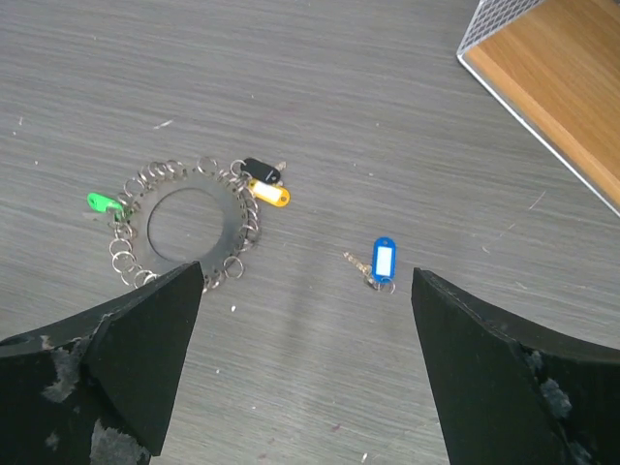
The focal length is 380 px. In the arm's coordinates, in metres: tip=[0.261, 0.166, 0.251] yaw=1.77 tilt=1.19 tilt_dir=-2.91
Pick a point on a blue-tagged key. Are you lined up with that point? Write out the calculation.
Blue-tagged key: at (384, 256)
Spot straight below the gripper: (330, 324)
Error right in the picture: about 0.055 m
Error up in the picture: about 0.067 m
Picture right, in the arm's axes = (cos(yaw), sin(yaw)) = (cos(1.77), sin(1.77)) = (-0.198, 0.980)
Picture up, in the arm's axes = (-sin(yaw), cos(yaw)) = (-0.980, -0.198)
Move = error right * picture right + error up * picture up = 0.055 * (-0.198, 0.980) + 0.067 * (-0.980, -0.198) = (-0.077, 0.041) m
New position = tip + move = (0.261, 0.166) + (-0.077, 0.041) = (0.184, 0.207) m
Length of the move = sqrt((-0.077)^2 + 0.041^2) = 0.087 m
Lined up (within 0.02 m)? 0.087 >= 0.02, so no
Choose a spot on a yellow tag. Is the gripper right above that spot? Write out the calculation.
Yellow tag: at (276, 196)
Spot straight below the gripper: (330, 324)
Error right in the picture: about -0.057 m
Error up in the picture: about 0.136 m
Picture right, in the arm's axes = (cos(yaw), sin(yaw)) = (cos(1.77), sin(1.77)) = (-0.198, 0.980)
Picture up, in the arm's axes = (-sin(yaw), cos(yaw)) = (-0.980, -0.198)
Move = error right * picture right + error up * picture up = -0.057 * (-0.198, 0.980) + 0.136 * (-0.980, -0.198) = (-0.122, -0.083) m
New position = tip + move = (0.261, 0.166) + (-0.122, -0.083) = (0.139, 0.083) m
Length of the move = sqrt((-0.122)^2 + (-0.083)^2) = 0.148 m
Lined up (within 0.02 m)? 0.148 >= 0.02, so no
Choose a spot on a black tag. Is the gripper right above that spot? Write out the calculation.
Black tag: at (259, 170)
Spot straight below the gripper: (330, 324)
Error right in the picture: about -0.078 m
Error up in the picture: about 0.167 m
Picture right, in the arm's axes = (cos(yaw), sin(yaw)) = (cos(1.77), sin(1.77)) = (-0.198, 0.980)
Picture up, in the arm's axes = (-sin(yaw), cos(yaw)) = (-0.980, -0.198)
Move = error right * picture right + error up * picture up = -0.078 * (-0.198, 0.980) + 0.167 * (-0.980, -0.198) = (-0.148, -0.110) m
New position = tip + move = (0.261, 0.166) + (-0.148, -0.110) = (0.113, 0.056) m
Length of the move = sqrt((-0.148)^2 + (-0.110)^2) = 0.184 m
Lined up (within 0.02 m)? 0.184 >= 0.02, so no
